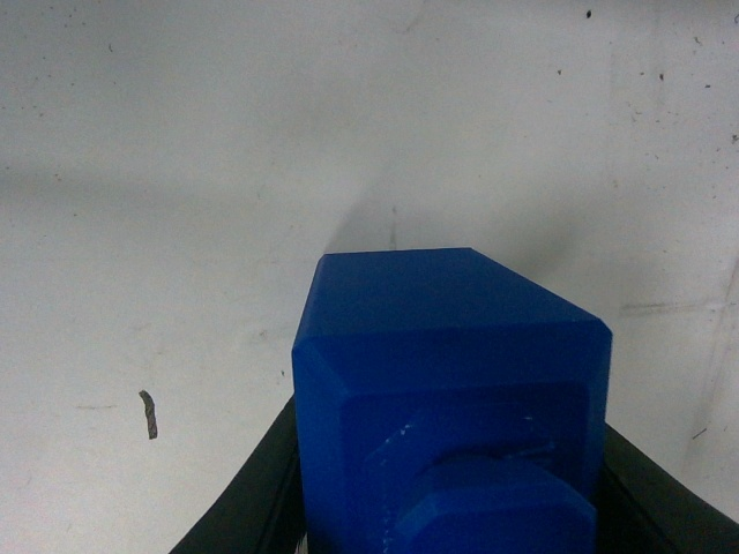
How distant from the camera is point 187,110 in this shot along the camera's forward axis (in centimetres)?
12.2

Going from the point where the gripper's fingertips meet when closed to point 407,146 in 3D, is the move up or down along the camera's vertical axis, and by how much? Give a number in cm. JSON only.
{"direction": "up", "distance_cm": 6.2}

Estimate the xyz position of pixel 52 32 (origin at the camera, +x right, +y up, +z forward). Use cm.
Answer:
(-7.9, 6.2, 11.4)

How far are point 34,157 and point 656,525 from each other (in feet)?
0.502

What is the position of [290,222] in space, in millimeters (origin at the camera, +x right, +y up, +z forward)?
(-23, 17, 131)

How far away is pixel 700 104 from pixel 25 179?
197 mm

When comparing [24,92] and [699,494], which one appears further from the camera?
[699,494]

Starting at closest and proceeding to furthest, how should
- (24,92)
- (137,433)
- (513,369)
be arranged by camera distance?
1. (513,369)
2. (24,92)
3. (137,433)

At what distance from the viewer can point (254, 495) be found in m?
0.067

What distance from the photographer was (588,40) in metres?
0.134

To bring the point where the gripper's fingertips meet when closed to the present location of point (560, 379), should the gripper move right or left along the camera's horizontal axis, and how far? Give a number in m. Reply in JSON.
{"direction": "right", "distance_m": 0.017}

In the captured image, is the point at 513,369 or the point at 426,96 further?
the point at 426,96

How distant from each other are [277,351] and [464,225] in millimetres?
68

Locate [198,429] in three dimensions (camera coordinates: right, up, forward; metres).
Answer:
(-0.052, -0.045, 0.139)

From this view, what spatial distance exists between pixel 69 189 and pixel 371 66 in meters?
0.088

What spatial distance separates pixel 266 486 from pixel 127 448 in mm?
91

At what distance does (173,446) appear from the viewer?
13.9 cm

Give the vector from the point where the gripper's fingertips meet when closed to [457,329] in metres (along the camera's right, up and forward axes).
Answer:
(0.005, 0.016, -0.035)

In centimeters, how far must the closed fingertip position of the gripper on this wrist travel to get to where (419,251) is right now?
4.7

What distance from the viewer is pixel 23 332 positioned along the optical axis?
126 mm

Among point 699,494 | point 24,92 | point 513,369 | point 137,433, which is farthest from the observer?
point 699,494

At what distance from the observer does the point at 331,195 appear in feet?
0.432

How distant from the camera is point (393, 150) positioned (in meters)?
0.132

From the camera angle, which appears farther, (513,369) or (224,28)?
(224,28)

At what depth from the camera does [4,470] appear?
13.2cm

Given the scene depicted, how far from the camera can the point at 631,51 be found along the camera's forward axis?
0.447 ft
